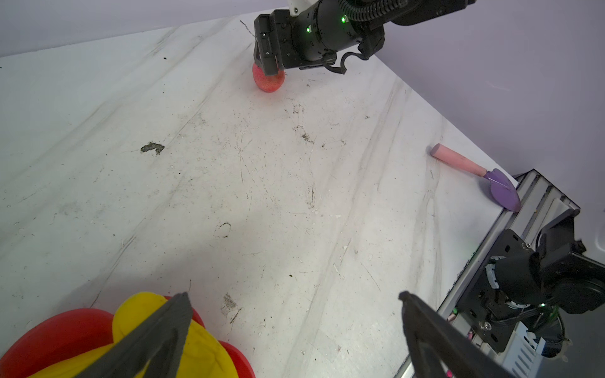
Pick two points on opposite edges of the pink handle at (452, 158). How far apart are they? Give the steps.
Physical size ≈ 10.9 cm
Edge pixels: (433, 148), (484, 175)
Size in the image = sqrt((484 - 433)^2 + (175 - 148)^2) = 58 px
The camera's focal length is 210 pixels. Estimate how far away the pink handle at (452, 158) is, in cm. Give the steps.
Depth = focal length * physical size / size in the image = 210 * 10.9 / 58 = 39.5 cm
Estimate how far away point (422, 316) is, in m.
0.081
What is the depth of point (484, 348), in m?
0.291
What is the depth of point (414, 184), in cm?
40.1
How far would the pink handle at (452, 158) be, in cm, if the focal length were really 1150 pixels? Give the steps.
Depth = focal length * physical size / size in the image = 1150 * 10.9 / 58 = 216.1 cm
